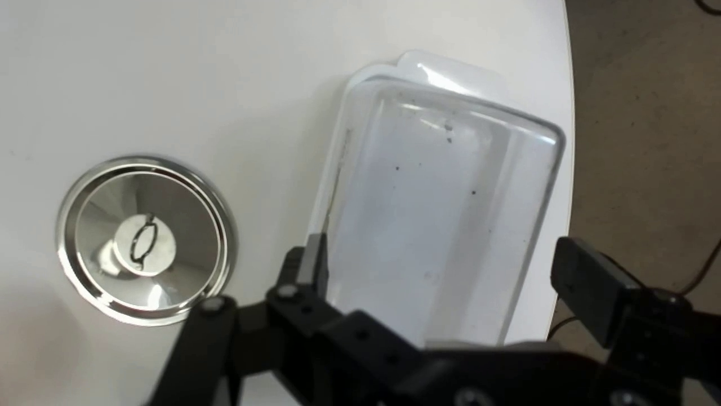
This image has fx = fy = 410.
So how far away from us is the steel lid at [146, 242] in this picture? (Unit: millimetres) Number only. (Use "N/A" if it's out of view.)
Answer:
239
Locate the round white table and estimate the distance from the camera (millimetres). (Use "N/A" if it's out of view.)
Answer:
[253, 73], 226 mm
